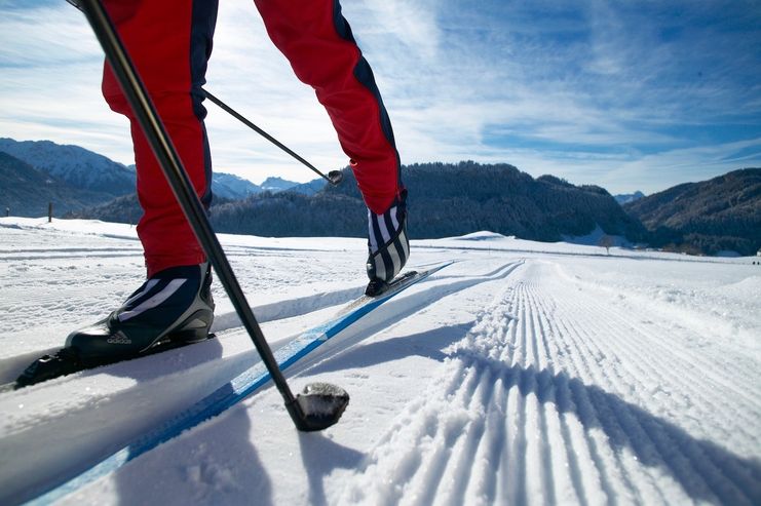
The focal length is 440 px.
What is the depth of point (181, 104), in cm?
65.6
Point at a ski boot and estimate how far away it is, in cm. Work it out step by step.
Position in the image: (137, 325)
Opposite edges: (13, 387), (211, 284)
Apparent span = √((211 − 13)² + (387 − 284)²) = 223 px
Real span ≈ 31.5 cm
Depth = focal length × real span ÷ apparent span = 440 × 31.5 ÷ 223 = 62.2 cm
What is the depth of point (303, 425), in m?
0.488
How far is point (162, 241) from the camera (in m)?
0.670
